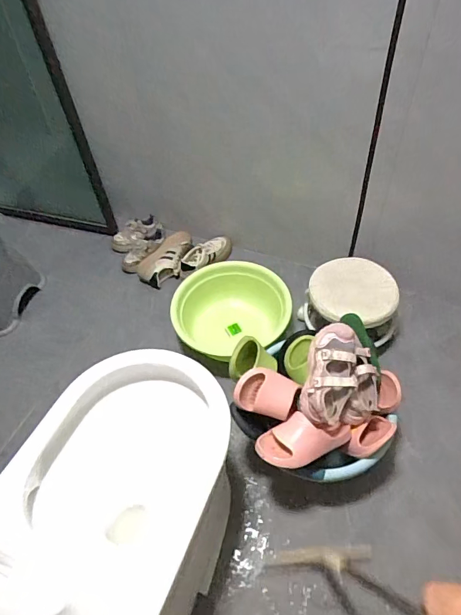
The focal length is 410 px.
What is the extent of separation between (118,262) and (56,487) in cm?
90.1

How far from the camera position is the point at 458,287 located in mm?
1349

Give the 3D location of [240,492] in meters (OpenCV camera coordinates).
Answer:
(0.025, 0.472, 1.048)

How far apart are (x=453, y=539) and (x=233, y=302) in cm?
85.0

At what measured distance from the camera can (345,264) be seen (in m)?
1.245

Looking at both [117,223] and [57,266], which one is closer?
[57,266]

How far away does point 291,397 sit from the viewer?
0.918 metres

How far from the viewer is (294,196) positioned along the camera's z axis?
1.426 meters

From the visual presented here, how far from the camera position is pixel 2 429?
1.251 m

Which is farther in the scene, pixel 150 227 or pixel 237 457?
pixel 150 227

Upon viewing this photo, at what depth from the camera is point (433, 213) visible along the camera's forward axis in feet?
4.207

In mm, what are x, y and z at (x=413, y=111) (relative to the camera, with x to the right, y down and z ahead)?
(430, -461, 968)

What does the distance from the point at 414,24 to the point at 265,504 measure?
1.108m

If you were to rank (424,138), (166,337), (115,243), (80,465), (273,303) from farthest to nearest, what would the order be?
(115,243) → (166,337) → (273,303) → (424,138) → (80,465)

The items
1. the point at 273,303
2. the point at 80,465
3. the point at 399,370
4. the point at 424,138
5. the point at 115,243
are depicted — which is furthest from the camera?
the point at 115,243

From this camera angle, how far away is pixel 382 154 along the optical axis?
1068mm

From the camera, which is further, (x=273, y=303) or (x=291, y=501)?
(x=273, y=303)

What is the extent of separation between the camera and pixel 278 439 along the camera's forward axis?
0.885 meters

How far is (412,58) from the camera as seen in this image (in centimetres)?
85.1

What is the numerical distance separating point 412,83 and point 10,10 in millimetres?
1052

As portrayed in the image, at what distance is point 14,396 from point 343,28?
4.324ft

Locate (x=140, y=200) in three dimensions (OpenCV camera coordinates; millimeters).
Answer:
(-364, -433, 1663)

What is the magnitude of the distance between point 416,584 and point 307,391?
1.538 feet
